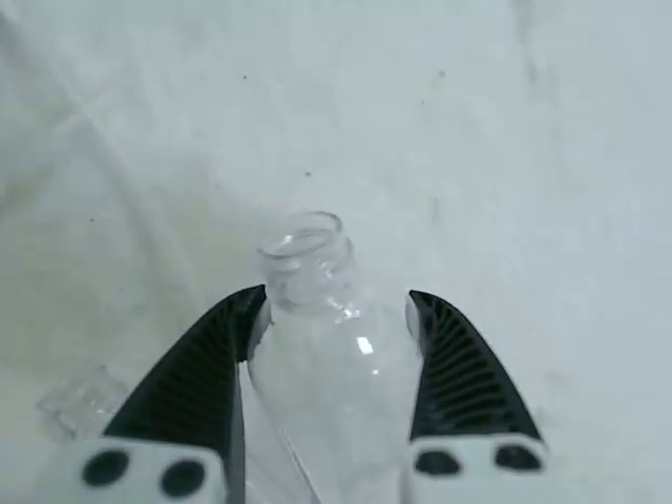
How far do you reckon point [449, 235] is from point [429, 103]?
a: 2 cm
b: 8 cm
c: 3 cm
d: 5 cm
d
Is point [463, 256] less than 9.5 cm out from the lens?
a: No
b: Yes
a
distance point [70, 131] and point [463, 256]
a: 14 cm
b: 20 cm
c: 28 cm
a
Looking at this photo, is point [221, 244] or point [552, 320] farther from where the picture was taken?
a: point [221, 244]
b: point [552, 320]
b
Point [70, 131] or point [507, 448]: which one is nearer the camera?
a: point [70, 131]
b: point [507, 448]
b
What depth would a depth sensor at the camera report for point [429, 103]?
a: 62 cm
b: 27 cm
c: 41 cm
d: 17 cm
d
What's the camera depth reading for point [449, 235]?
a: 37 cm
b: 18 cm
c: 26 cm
b
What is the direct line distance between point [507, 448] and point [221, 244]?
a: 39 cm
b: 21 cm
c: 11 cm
c
